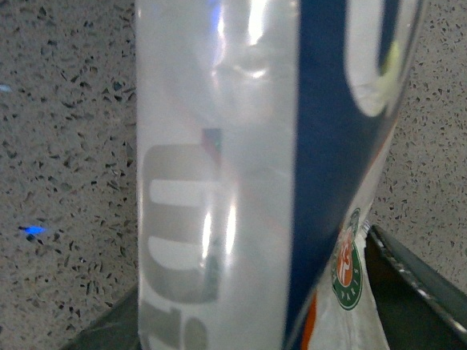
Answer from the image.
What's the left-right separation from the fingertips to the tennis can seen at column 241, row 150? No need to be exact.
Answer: 1 centimeter to the left
